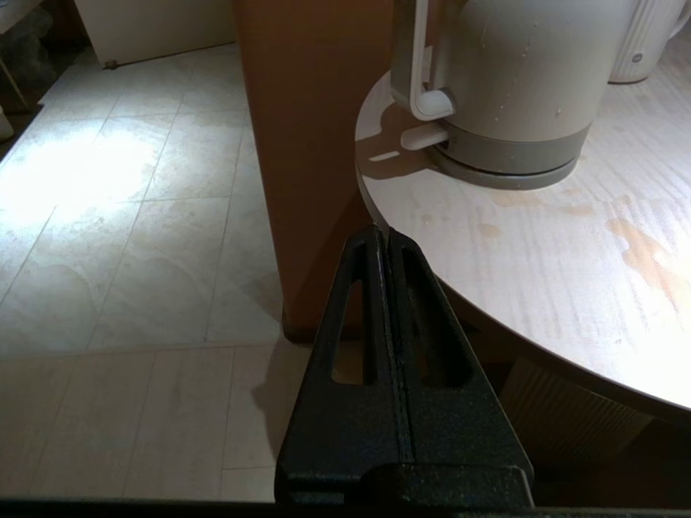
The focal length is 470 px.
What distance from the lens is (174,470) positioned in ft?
3.334

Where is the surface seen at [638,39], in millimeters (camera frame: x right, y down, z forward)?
(320, -241, 519)

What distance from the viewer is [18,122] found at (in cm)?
211.3

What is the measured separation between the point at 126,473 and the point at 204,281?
22.06 inches

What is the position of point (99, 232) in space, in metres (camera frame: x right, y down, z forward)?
(-0.832, -0.090, 1.574)

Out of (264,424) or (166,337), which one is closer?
(264,424)

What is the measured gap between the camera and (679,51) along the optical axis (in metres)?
0.619

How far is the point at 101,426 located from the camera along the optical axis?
1.090 metres

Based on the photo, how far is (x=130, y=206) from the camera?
5.454ft

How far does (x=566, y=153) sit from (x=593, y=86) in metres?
0.058

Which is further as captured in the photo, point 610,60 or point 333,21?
point 333,21

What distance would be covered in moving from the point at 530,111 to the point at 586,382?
0.661 ft

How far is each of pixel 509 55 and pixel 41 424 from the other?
125.8 cm

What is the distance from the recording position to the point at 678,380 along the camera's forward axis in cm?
28.2

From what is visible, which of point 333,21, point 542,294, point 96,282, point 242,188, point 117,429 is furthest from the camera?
point 242,188

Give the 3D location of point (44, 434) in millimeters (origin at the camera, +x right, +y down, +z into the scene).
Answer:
(-708, 412, 1081)

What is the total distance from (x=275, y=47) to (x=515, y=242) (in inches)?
20.17

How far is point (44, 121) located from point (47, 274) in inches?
40.99

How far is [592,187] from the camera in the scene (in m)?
0.415

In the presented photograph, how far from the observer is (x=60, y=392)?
1157 millimetres

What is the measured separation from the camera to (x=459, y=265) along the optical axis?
0.349 meters

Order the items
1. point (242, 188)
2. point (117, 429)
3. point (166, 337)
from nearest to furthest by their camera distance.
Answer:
point (117, 429)
point (166, 337)
point (242, 188)

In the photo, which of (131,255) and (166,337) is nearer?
(166,337)
